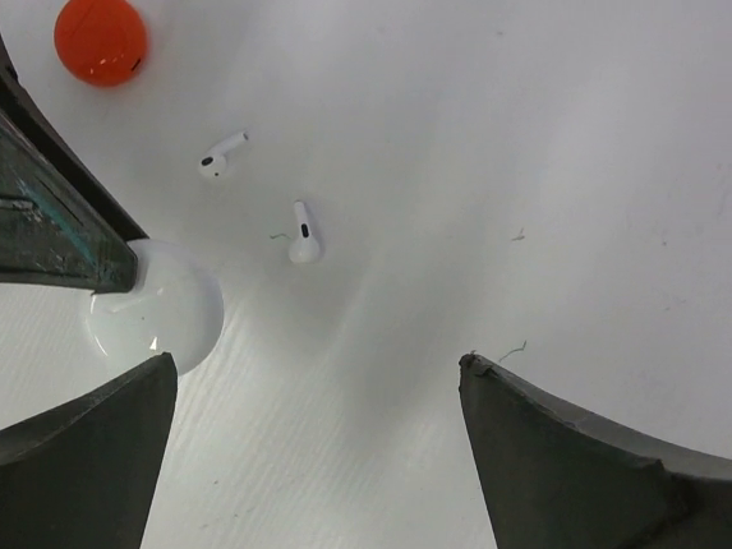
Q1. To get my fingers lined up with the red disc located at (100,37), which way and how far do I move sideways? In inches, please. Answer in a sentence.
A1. Laterally, the red disc located at (100,37) lies away from the gripper tips by 4.5 in to the left.

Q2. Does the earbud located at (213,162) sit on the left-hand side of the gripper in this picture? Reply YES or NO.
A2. YES

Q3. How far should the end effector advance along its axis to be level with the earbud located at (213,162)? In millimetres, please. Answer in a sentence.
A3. The remaining forward travel before the fingers are even with the earbud located at (213,162) is 140 mm.

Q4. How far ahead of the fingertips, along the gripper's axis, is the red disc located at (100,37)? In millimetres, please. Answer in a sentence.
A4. For the fingertips to be even with the red disc located at (100,37), the arm must advance 194 mm.

